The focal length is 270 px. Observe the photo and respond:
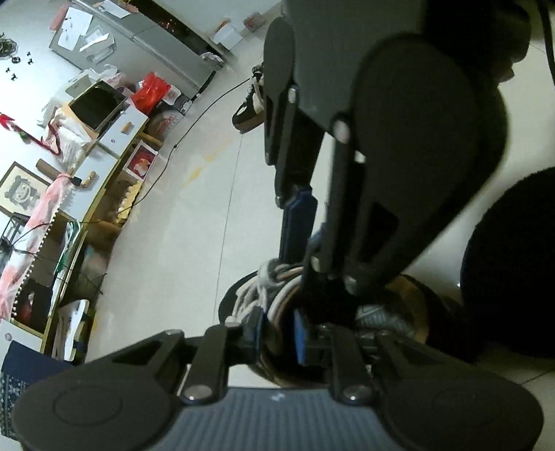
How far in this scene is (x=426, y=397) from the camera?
4.7cm

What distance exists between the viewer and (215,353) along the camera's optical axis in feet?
0.262

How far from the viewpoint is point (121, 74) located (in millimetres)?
1605

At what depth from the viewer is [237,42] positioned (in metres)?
3.036

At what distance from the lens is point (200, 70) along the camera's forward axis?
199.5cm

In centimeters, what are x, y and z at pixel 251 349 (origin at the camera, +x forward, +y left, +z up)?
(9.8, 1.0, -4.9)

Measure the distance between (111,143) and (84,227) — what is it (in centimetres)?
57.1

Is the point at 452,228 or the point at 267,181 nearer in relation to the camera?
the point at 452,228

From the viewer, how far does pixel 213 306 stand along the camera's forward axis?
14.45 inches

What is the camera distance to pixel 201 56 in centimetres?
212.4

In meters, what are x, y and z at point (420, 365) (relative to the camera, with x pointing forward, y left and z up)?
(0.067, -0.044, -0.042)

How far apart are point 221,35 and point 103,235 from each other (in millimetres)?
3124

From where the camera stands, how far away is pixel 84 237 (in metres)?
0.996

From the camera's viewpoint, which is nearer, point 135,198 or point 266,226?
point 266,226

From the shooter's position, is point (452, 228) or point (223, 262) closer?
point (452, 228)

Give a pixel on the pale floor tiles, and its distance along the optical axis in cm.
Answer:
[193,225], 56.6 cm

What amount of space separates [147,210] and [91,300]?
0.505 metres

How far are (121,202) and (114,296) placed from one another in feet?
2.429
